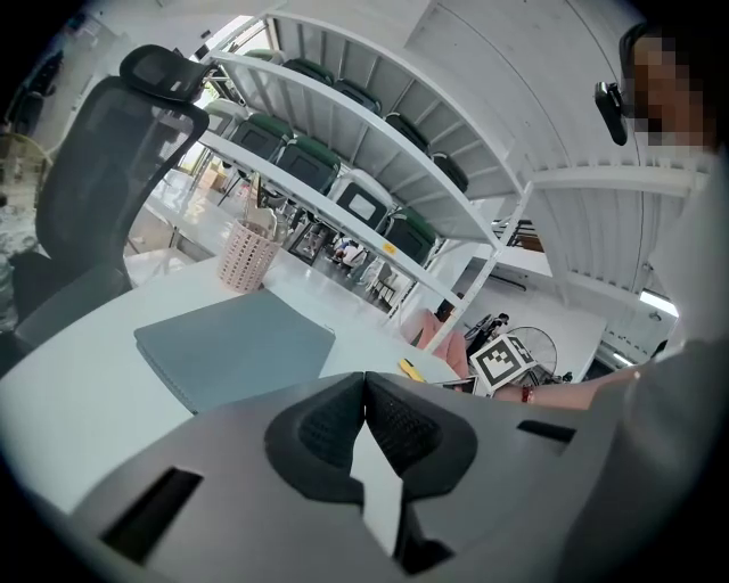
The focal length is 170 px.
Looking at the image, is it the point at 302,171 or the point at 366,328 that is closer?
the point at 366,328

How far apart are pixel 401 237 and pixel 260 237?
789 millimetres

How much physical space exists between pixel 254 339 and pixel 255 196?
0.232m

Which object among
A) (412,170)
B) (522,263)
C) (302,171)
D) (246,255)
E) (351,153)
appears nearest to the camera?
(246,255)

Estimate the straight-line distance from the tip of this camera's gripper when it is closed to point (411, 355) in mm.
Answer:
429

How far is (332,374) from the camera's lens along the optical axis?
0.738ft

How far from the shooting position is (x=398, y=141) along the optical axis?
2.009ft

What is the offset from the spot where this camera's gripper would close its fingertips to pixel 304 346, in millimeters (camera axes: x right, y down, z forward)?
(-91, 29, 121)

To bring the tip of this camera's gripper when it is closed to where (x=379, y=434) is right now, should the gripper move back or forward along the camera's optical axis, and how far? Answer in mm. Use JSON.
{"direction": "back", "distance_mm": 23}

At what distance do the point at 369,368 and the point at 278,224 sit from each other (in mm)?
291

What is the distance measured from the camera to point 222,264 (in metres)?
0.232

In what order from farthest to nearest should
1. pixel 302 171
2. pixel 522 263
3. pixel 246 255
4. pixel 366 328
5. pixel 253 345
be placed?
pixel 522 263 → pixel 302 171 → pixel 366 328 → pixel 246 255 → pixel 253 345

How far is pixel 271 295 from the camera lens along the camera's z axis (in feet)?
0.940

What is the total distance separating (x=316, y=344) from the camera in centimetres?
25.3

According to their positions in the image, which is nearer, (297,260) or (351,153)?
(351,153)

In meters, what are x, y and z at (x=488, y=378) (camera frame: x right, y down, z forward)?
(0.188, 0.136, 0.210)

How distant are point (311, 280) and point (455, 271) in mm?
1189

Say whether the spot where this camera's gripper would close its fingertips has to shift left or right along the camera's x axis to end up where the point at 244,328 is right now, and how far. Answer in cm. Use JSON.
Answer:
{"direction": "left", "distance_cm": 15.2}

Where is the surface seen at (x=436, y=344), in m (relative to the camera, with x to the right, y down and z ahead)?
(0.457, 0.348, 0.999)

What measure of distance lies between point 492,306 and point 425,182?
4.711m

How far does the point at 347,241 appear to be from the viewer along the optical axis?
5.486 metres

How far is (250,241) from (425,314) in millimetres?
1462

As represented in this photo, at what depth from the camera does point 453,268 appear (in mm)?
1404

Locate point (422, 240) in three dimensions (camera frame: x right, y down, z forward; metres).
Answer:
(0.331, -0.269, 0.926)

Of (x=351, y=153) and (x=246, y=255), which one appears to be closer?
(x=246, y=255)

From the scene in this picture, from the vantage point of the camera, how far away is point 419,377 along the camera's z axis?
0.349 metres

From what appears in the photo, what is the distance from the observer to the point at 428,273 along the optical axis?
85.0 centimetres
